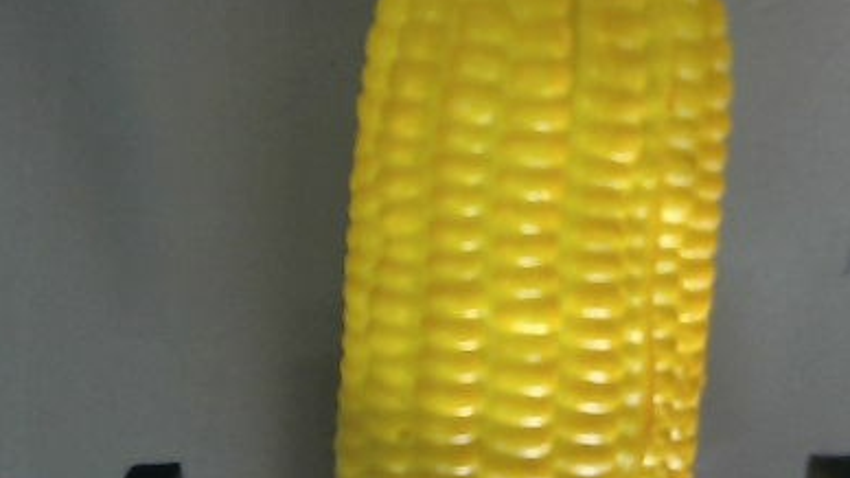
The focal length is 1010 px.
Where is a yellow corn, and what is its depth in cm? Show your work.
Pixel: (548, 88)
Endpoints: (348, 271), (707, 305)
Apparent span = √((707 - 348)² + (305 - 271)²) = 361 px
Physical span ≈ 4.7 cm
Depth = focal length · physical span / apparent span = 1010 · 4.7 / 361 = 13.1 cm
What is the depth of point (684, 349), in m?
0.130
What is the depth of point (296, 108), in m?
0.164
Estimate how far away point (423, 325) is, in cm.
12.5
